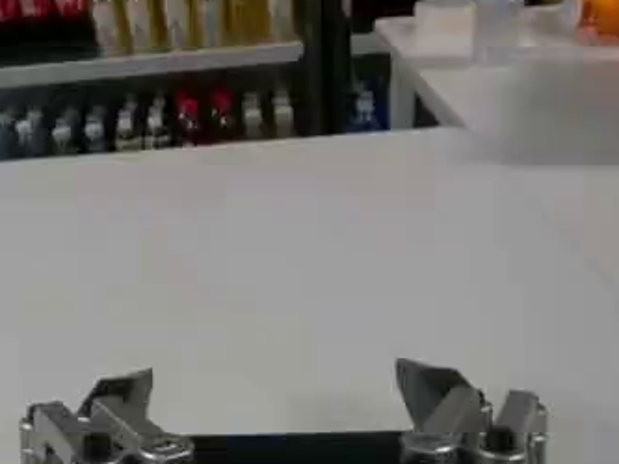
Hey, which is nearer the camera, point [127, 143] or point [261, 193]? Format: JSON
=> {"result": "point [261, 193]"}
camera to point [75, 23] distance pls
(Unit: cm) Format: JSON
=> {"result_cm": 127.3}
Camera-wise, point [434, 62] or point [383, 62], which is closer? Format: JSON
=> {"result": "point [434, 62]"}
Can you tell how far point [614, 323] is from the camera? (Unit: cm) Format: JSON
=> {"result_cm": 37.3}
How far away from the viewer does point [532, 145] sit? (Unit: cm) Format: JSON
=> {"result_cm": 61.3}
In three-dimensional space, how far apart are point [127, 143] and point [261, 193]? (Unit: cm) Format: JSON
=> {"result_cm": 91.7}
